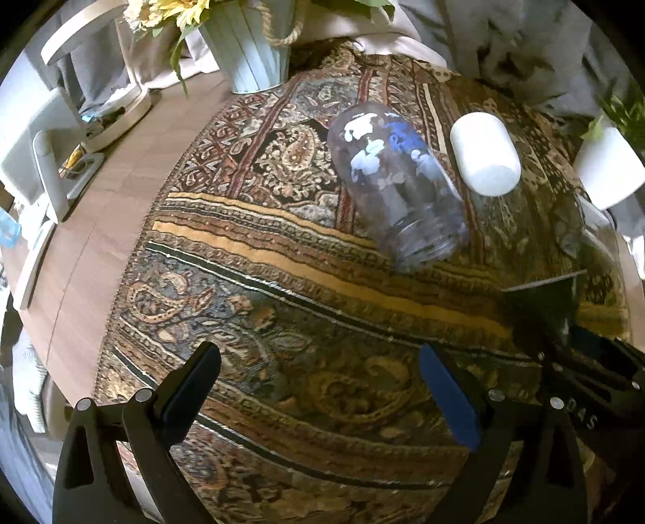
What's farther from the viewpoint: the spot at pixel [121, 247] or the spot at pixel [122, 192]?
The spot at pixel [122, 192].
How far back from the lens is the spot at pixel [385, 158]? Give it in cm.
13.2 cm.
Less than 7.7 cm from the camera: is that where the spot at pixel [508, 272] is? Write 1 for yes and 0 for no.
0
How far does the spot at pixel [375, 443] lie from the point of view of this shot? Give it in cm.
12.7 cm.
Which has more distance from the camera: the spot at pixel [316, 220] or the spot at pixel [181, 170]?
The spot at pixel [181, 170].
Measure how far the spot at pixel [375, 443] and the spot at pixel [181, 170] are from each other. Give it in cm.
30.7 cm.
